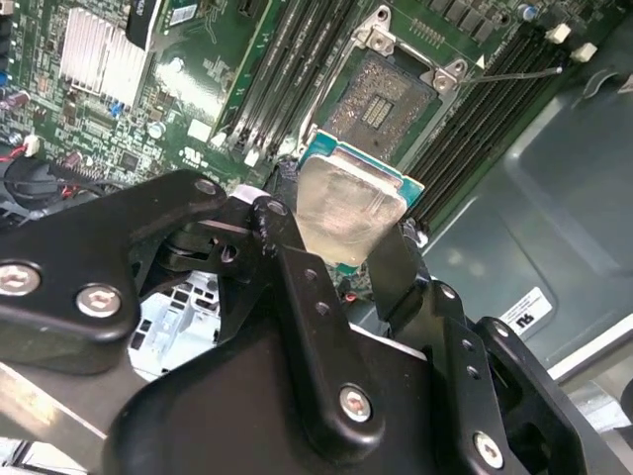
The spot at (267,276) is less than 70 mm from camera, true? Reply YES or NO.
NO

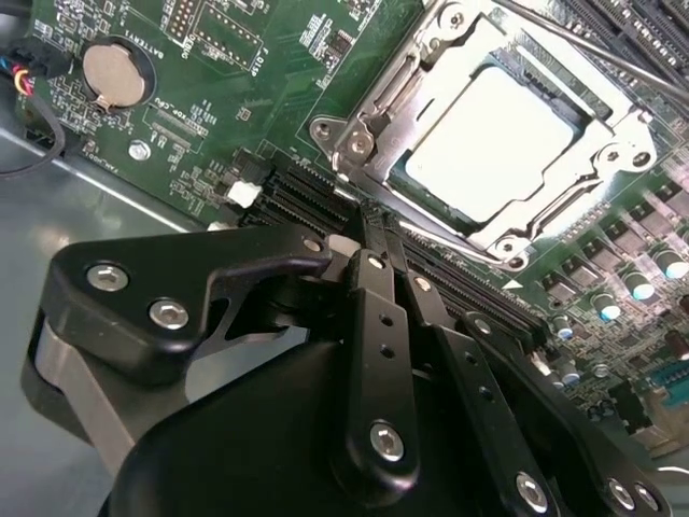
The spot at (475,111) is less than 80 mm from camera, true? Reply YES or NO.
NO

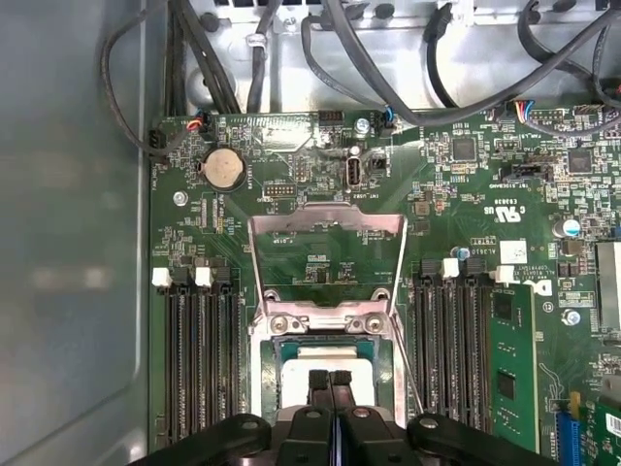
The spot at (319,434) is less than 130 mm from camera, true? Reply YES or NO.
YES

